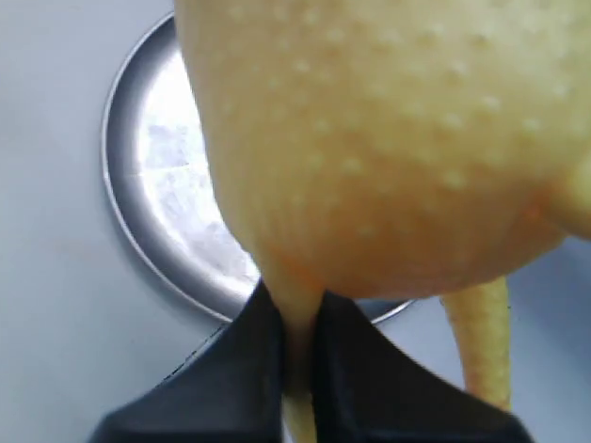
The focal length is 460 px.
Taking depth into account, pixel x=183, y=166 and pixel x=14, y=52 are 138 millimeters apart.
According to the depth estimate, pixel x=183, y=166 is 304 millimeters from the camera.
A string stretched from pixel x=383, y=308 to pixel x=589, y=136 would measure 251 millimeters.
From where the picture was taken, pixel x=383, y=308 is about 309 millimeters away.
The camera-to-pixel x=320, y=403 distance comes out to 80 millimeters.
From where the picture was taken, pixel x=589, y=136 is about 68 millimeters away.
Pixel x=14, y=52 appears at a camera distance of 308 millimeters.
